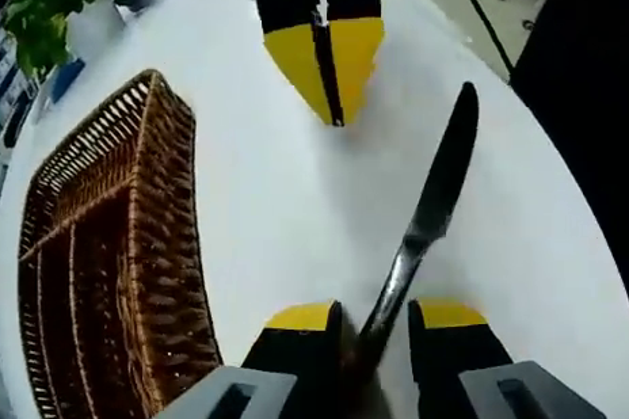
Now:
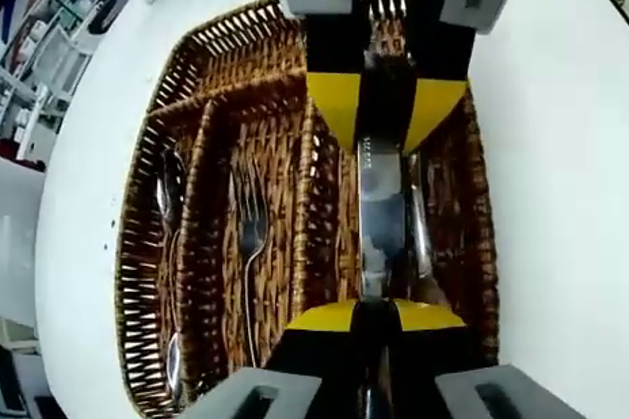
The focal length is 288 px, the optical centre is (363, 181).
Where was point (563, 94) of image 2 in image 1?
[314, 155]
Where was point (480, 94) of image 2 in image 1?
[215, 193]
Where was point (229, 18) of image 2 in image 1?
[51, 161]
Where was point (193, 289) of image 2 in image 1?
[68, 403]
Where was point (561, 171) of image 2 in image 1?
[308, 268]
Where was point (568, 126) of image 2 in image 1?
[318, 200]
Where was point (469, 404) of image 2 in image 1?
on the gripper
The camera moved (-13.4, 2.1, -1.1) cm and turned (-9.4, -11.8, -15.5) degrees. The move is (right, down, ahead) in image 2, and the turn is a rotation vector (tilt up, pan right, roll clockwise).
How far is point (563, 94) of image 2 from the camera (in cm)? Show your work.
Match in image 1: (314, 155)
Lens distortion: too large to triangulate
Estimated depth ~ 16.8 cm
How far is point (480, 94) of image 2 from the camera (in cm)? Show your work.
Match in image 1: (215, 193)
Lens distortion: too large to triangulate
Estimated depth ~ 18.3 cm
